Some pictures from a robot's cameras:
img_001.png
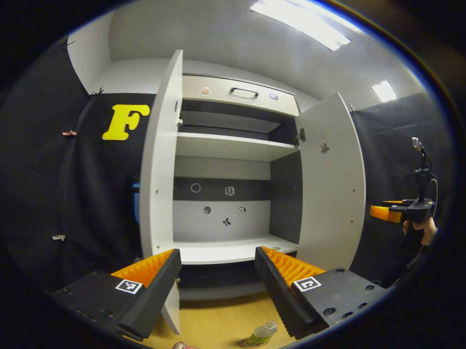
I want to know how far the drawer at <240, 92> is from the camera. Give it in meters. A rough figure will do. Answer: 0.54
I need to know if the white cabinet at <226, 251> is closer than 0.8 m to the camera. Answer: Yes
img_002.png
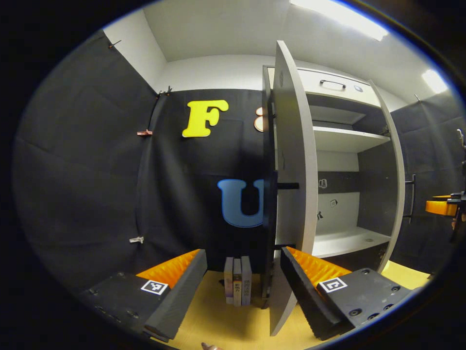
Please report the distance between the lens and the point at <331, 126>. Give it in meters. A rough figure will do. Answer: 0.66
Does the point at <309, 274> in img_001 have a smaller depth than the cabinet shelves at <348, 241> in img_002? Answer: Yes
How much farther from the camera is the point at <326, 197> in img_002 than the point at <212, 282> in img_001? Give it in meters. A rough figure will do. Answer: 0.10
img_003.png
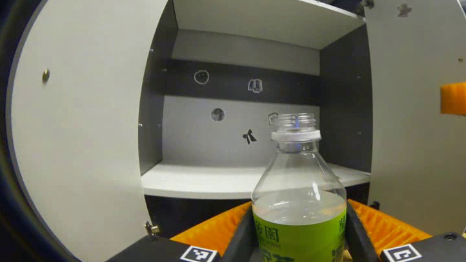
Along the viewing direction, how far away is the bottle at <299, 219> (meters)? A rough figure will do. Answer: 0.10
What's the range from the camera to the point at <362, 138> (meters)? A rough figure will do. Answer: 0.43
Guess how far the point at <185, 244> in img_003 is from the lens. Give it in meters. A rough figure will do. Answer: 0.09
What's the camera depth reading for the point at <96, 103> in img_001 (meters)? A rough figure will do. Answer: 0.63
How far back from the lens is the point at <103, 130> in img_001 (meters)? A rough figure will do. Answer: 0.67
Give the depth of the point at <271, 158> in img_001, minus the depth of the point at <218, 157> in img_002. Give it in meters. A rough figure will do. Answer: -0.12
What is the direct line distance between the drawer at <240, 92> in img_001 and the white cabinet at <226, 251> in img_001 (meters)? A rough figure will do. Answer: 0.70
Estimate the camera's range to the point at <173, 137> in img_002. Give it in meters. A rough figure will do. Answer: 0.87
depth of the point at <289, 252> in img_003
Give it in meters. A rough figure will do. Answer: 0.10
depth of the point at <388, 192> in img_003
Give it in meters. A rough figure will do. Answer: 0.32
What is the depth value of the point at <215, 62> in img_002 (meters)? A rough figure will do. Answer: 1.11
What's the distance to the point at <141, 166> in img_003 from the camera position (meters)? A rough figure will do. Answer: 0.38
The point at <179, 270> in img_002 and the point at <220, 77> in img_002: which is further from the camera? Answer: point at <220, 77> in img_002
